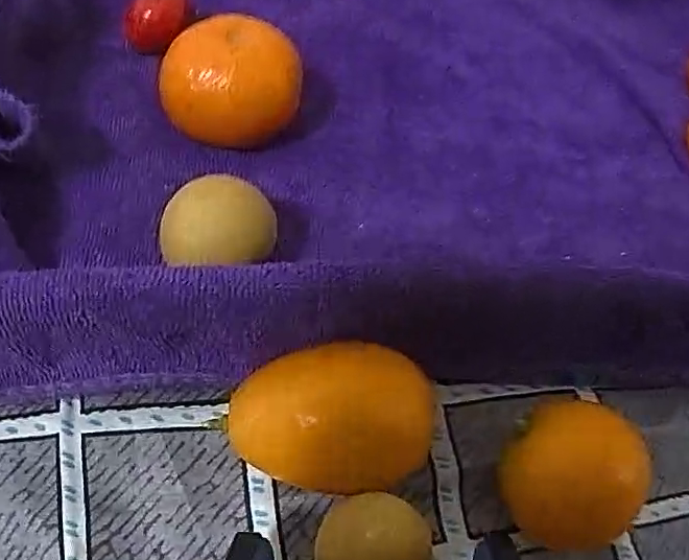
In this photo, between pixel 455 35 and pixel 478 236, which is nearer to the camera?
pixel 478 236

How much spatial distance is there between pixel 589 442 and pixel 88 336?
0.344 feet

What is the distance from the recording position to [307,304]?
4.93 inches

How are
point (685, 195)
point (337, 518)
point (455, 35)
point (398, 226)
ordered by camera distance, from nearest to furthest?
1. point (337, 518)
2. point (398, 226)
3. point (685, 195)
4. point (455, 35)

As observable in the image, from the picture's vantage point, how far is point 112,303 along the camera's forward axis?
11.8cm

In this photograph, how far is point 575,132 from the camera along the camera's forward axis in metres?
0.216

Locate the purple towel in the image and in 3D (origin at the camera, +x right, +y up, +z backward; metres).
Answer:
(436,311), at (0.019, -0.006, -0.132)

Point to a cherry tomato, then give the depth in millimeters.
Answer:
[157,16], 194 millimeters

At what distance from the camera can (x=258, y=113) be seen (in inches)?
6.70

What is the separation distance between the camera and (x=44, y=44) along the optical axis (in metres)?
0.183

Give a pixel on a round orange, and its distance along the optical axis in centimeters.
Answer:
(574, 475), 12.2 centimeters

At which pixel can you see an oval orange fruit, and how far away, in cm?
(332, 413), 11.9 cm

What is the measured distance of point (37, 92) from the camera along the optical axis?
0.558 ft

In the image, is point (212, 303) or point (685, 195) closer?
point (212, 303)

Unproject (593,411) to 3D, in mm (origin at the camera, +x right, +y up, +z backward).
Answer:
(54, -27, -129)

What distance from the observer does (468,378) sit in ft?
0.486

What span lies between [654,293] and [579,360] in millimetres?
25

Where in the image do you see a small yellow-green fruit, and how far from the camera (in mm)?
[374,552], 113 mm

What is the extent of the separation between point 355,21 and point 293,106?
0.076 m

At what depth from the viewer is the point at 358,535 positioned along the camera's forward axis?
0.375ft

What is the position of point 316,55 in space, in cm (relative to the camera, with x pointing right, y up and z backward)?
(-1.0, 7.8, -21.5)

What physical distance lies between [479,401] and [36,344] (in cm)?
10.3
